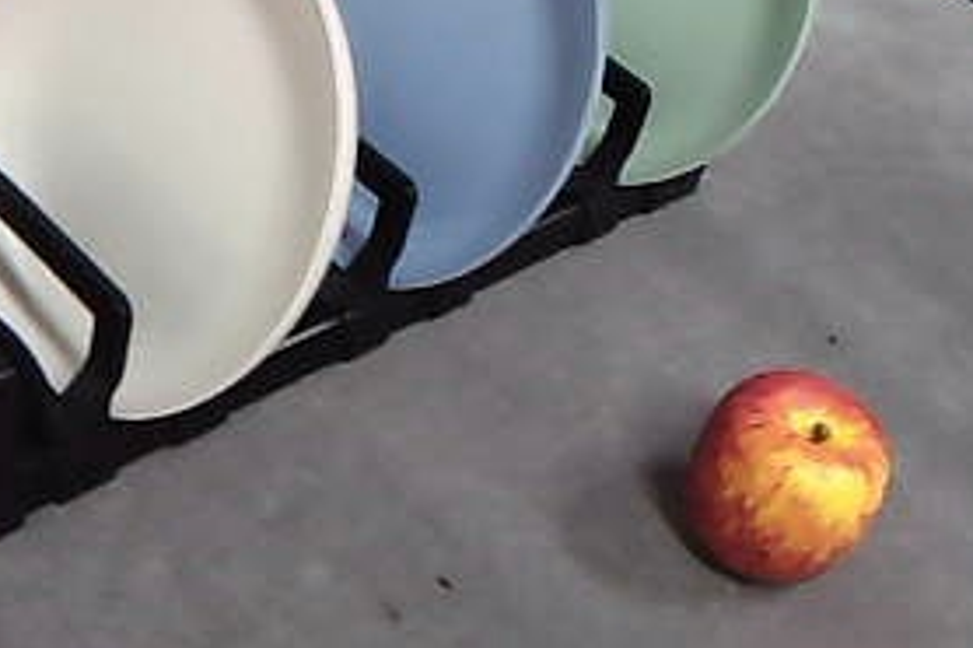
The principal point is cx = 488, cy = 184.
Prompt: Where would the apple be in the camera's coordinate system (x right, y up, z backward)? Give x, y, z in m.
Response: (0.110, -0.100, -0.575)

